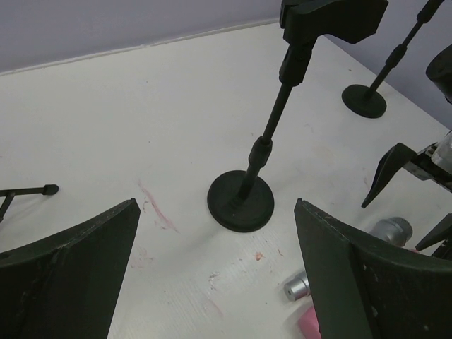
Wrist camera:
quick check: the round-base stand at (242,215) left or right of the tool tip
Right.

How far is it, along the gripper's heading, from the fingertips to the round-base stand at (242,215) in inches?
About 5.6 inches.

